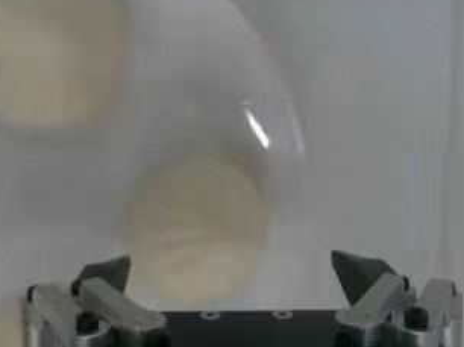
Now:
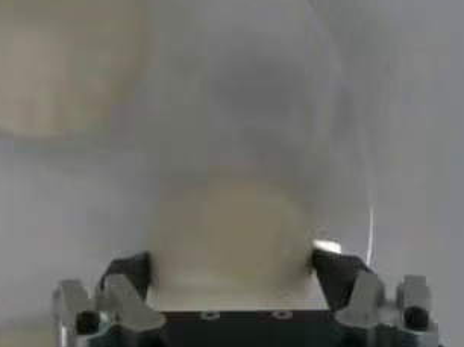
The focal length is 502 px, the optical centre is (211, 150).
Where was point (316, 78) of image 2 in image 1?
[259, 81]
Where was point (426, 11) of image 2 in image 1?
[337, 33]
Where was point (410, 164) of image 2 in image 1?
[333, 152]
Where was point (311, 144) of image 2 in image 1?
[257, 134]
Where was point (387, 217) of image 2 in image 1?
[318, 194]
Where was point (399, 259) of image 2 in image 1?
[330, 229]
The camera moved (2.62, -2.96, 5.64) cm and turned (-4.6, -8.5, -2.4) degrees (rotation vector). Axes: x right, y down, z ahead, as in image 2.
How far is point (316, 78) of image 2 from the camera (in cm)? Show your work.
In image 1: (259, 81)
Lens distortion: small
Without the rotation = (259, 81) rotated by (4.6, 8.5, 2.4) degrees = (341, 41)
Disparity in y = 41 - 78 = -37 px
Pixels from centre = 41 - 150 = -109 px
Depth = (focal length × move down - pixels from centre × move ahead) / disparity = (502 × (-2.96) - (-109) × 5.64) / (-37) = (-1485.92 - (-614.76)) / (-37) = -871.16 / (-37) = 23.5 cm
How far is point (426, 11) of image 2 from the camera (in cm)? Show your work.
In image 1: (337, 33)
Lens distortion: small
Without the rotation = (337, 33) rotated by (4.6, 8.5, 2.4) degrees = (430, -10)
Disparity in y = -10 - 11 = -21 px
Pixels from centre = -10 - 150 = -160 px
Depth = (focal length × move down - pixels from centre × move ahead) / disparity = (502 × (-2.96) - (-160) × 5.64) / (-21) = (-1485.92 - (-902.4)) / (-21) = -583.52 / (-21) = 27.8 cm
